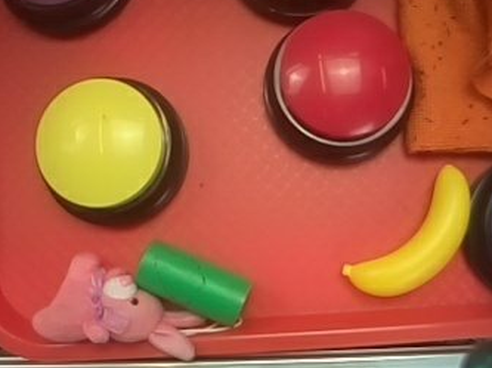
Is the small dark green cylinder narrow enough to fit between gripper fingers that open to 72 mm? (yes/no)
Yes.
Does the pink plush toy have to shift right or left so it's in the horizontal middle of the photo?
Right.
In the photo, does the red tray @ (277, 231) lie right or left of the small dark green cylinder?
Right.
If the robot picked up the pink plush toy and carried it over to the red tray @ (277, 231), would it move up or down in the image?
Up.
